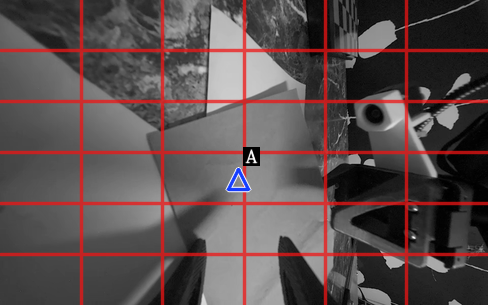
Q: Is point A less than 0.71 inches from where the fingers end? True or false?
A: false
